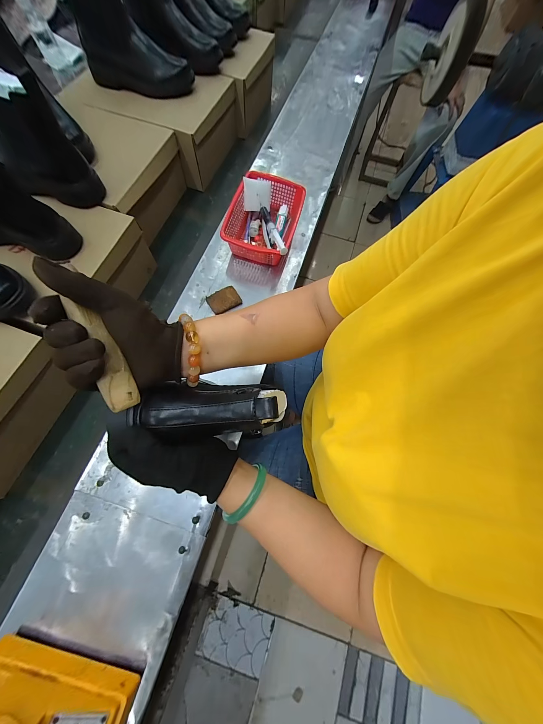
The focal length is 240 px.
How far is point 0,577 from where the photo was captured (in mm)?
372

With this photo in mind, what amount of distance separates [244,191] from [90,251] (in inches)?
13.96

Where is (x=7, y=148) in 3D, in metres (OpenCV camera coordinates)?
(-0.424, -0.342, 0.387)

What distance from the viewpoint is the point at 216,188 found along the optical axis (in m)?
0.672

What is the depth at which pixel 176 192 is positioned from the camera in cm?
64.5

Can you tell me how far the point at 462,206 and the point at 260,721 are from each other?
5.166 feet

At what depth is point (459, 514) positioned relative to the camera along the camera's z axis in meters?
0.143

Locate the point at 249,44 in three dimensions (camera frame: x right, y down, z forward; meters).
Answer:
(-0.063, -0.889, 0.676)

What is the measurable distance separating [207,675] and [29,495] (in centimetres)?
107.3

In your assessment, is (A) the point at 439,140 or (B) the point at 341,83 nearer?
(B) the point at 341,83

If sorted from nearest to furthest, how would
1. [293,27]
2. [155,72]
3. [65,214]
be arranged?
1. [65,214]
2. [155,72]
3. [293,27]

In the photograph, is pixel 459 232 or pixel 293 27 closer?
pixel 459 232

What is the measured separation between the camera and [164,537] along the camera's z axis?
39.2 centimetres

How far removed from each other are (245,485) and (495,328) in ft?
0.837

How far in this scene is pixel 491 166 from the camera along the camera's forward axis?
0.166 meters

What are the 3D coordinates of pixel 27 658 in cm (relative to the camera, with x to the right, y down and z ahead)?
(-31.3, 38.1, 31.0)

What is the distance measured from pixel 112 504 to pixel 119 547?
0.065 metres

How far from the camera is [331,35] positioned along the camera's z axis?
3.102 feet

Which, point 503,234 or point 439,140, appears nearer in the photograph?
point 503,234

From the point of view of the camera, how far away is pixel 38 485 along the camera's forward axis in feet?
1.369

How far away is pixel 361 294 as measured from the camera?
248mm

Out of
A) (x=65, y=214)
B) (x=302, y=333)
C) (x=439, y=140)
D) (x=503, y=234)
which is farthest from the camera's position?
(x=439, y=140)

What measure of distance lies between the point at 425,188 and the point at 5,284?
7.495ft
